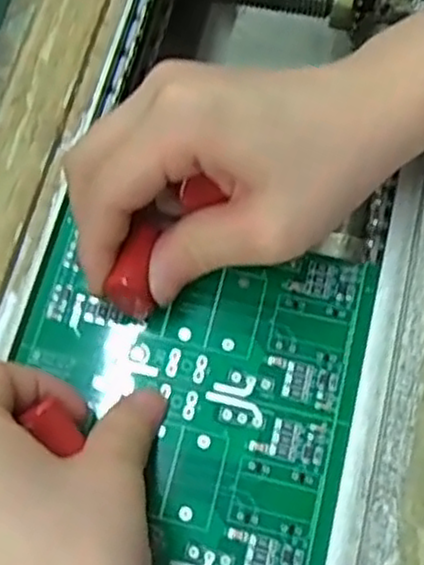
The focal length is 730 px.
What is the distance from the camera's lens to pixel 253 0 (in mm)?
421

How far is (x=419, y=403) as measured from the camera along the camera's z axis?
0.251m

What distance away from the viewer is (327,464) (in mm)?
255

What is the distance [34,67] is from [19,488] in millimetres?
182

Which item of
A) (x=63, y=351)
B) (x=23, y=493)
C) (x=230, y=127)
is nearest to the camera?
(x=23, y=493)

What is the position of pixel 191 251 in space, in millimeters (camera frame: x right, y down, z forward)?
(-7, -11, 256)

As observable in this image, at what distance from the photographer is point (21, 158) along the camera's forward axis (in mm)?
288

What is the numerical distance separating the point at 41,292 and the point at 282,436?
0.348 feet

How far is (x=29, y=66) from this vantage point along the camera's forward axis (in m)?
0.299

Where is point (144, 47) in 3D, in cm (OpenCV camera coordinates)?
(-3.3, -11.5, 36.1)

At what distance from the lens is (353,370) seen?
267 mm

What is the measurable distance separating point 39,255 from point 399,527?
16.2 cm

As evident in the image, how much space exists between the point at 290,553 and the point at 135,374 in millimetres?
83

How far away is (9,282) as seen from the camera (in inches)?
10.75

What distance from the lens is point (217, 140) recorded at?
229 millimetres

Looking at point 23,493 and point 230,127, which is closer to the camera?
point 23,493

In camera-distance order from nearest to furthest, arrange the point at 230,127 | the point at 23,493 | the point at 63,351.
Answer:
the point at 23,493 → the point at 230,127 → the point at 63,351

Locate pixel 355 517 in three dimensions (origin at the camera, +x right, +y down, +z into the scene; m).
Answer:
(0.048, 0.079, 0.243)

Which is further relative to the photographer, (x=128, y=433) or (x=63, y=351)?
(x=63, y=351)

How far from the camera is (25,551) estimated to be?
0.174m

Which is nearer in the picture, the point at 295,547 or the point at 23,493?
the point at 23,493

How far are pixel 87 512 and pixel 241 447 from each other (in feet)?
0.259

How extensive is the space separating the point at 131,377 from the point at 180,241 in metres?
0.054
